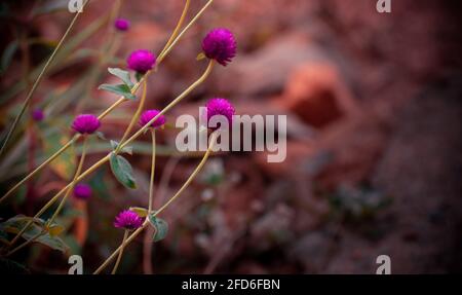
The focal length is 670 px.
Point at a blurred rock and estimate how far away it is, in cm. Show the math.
Location: (317, 95)
Opposite edges: (287, 81), (357, 111)
Apparent size = √((357 - 287)² + (111 - 81)²) = 76 px
True size ≈ 9.8 cm
Depth = focal length × true size / apparent size = 670 × 9.8 / 76 = 86.4 cm
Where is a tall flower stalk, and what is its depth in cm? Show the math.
Location: (120, 148)
Opposite edges: (9, 243), (213, 66)
Apparent size = √((213 - 9)² + (243 - 66)²) = 270 px
True size ≈ 15.6 cm
Depth = focal length × true size / apparent size = 670 × 15.6 / 270 = 38.7 cm
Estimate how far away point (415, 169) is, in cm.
68.8
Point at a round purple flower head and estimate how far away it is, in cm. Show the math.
Location: (220, 45)
Opposite edges: (210, 31), (229, 62)
Apparent size = √((229 - 210)² + (62 - 31)²) = 36 px
True size ≈ 2.0 cm
Depth = focal length × true size / apparent size = 670 × 2.0 / 36 = 37.2 cm
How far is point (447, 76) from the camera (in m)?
0.80
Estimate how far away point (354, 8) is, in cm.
95.0
